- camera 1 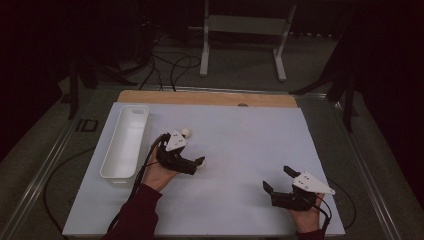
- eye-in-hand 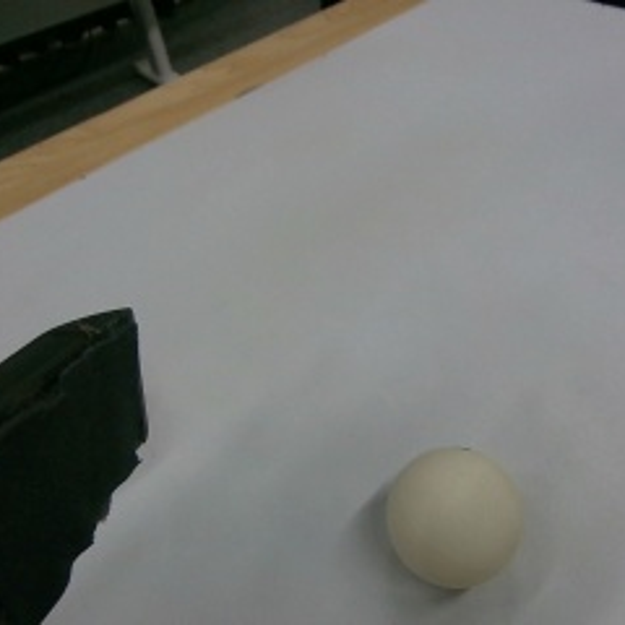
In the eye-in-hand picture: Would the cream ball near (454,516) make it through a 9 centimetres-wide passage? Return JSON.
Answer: {"answer": true}
